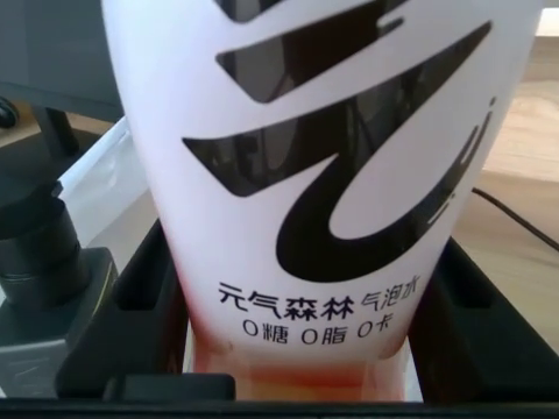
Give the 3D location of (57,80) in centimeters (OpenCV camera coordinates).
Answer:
(-20.7, -12.0, 34.4)

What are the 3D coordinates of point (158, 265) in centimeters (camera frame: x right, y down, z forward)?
(-3.1, 1.4, 9.6)

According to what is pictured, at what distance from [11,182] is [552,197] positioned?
612 millimetres

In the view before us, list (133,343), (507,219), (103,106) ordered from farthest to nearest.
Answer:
(507,219) → (103,106) → (133,343)

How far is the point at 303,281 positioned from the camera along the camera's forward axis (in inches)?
2.74

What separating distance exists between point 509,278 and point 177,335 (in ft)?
1.052

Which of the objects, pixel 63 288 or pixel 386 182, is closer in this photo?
pixel 386 182

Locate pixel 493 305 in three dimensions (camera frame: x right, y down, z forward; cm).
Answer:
(4.6, 2.1, 8.3)

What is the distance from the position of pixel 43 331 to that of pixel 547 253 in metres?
0.398

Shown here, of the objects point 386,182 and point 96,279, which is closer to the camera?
point 386,182

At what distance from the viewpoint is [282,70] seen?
4.8 cm

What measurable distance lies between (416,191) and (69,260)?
13.8 cm

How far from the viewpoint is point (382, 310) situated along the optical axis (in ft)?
0.258

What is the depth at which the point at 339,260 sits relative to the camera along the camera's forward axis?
67 mm

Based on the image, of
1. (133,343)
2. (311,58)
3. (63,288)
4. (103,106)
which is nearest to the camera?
(311,58)

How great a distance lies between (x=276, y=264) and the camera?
67 mm

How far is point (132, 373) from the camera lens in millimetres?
67

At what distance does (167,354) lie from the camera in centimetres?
7.8

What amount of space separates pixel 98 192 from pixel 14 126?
1.750 feet

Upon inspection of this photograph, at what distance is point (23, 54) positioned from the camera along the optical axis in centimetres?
36.2

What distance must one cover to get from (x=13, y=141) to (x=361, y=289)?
0.657 m

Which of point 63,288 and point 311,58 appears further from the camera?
point 63,288

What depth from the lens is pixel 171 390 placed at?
63 millimetres
